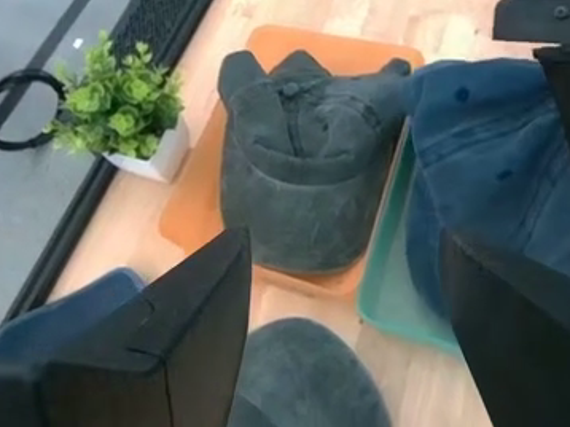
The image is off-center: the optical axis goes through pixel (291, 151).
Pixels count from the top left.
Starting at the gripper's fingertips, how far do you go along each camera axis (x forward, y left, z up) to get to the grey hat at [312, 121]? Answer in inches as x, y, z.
15.0, -0.4, 1.9
